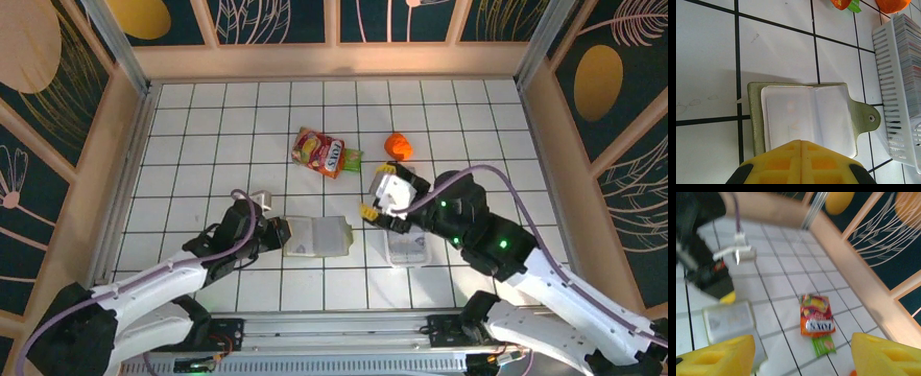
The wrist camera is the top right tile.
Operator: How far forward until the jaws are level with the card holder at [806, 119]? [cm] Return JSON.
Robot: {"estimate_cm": 6.2}
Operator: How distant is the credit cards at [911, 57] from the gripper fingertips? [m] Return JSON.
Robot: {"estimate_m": 0.250}
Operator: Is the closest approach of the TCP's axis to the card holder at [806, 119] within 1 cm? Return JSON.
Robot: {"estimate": false}
